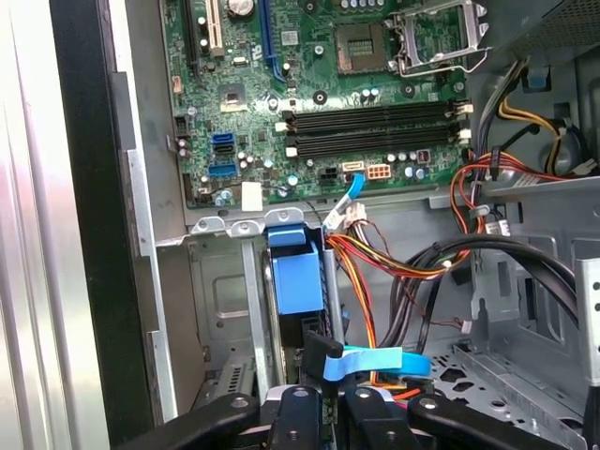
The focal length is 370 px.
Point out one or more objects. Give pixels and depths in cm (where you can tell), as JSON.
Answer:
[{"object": "disk", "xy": [295, 272], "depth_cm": 17.0}, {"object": "blue flat cable", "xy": [375, 360]}]

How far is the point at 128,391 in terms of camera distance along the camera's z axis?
150 millimetres

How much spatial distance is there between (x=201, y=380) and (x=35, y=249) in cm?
18.2

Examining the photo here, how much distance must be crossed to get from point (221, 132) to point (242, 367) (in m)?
0.193

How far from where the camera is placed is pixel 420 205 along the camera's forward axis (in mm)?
326

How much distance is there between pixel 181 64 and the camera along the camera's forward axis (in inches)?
11.87

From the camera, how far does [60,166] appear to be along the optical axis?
0.316m

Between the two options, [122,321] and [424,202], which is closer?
[122,321]

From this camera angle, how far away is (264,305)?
0.573 ft

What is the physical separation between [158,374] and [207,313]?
0.546ft

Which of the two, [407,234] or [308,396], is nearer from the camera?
[308,396]

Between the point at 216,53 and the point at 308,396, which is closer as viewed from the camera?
the point at 308,396

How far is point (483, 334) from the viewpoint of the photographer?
329 millimetres

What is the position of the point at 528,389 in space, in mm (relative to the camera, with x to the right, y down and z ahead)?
(156, 109, 251)

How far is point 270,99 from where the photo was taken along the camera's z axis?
0.305 m

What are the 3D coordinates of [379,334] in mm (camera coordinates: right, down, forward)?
(70, 92, 327)

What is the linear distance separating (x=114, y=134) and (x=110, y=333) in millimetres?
80

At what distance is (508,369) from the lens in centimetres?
28.7
